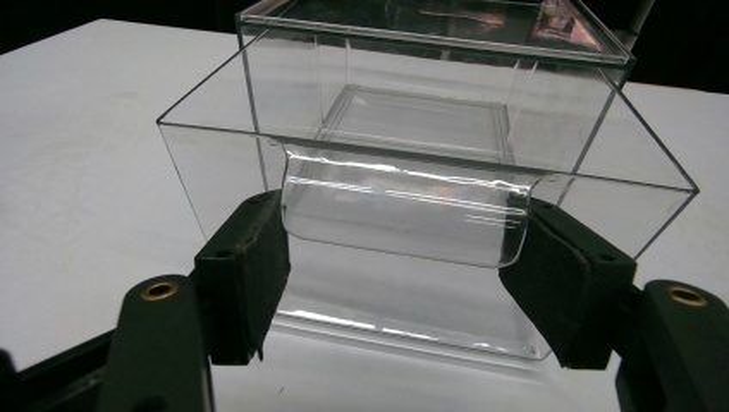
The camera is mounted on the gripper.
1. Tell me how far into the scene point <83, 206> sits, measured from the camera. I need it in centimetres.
Depth: 22.9 centimetres.
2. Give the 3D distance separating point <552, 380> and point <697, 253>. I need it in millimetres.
Looks like 139 millimetres.
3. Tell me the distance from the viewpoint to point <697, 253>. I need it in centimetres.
The camera is 22.1 centimetres from point <697, 253>.
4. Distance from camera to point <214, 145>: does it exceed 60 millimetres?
yes
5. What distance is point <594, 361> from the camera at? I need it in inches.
Approximately 2.9 inches.
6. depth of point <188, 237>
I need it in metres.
Estimated at 0.214 metres.
